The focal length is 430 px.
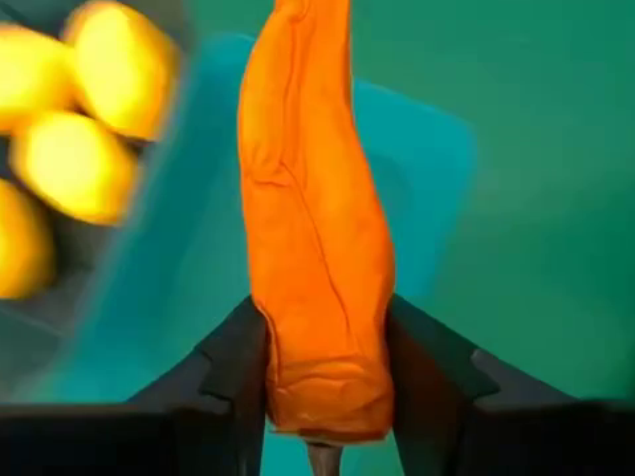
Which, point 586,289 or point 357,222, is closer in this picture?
point 357,222

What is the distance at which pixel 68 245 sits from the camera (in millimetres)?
253

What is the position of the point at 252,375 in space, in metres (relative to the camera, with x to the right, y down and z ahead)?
(-0.010, 0.020, 0.064)

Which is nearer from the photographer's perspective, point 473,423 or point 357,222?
point 473,423

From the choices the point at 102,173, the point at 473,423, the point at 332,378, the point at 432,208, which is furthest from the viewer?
the point at 432,208

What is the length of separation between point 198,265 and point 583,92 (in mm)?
253

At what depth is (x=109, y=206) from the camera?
0.216 metres

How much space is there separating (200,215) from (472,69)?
0.613ft

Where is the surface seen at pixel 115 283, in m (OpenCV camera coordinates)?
(-0.103, 0.023, 0.213)

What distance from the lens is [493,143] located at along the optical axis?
0.270 m

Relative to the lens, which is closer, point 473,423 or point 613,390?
point 473,423

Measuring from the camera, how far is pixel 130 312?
0.770 ft

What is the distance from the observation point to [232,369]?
0.213ft

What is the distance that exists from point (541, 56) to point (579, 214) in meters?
0.098

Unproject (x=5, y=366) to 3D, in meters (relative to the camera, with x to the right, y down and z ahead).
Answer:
(-0.158, 0.065, 0.206)

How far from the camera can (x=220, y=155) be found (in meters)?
0.254

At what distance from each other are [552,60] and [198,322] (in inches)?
10.45

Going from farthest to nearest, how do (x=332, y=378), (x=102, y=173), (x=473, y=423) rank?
(x=102, y=173) → (x=332, y=378) → (x=473, y=423)

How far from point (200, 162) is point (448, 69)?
0.525 ft

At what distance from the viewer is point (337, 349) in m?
0.086

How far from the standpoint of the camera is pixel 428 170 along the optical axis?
0.259m

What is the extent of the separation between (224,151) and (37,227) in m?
0.118

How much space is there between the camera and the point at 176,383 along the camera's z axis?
2.35 inches
